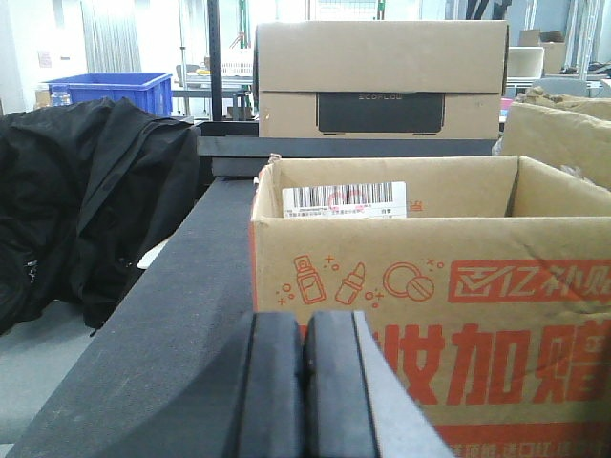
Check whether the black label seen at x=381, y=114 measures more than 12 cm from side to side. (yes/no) No
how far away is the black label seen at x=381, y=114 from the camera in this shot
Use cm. 91.6
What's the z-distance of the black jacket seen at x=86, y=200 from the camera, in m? 1.024
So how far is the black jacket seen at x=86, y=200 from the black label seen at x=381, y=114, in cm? 64.8
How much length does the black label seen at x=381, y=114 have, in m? 0.245
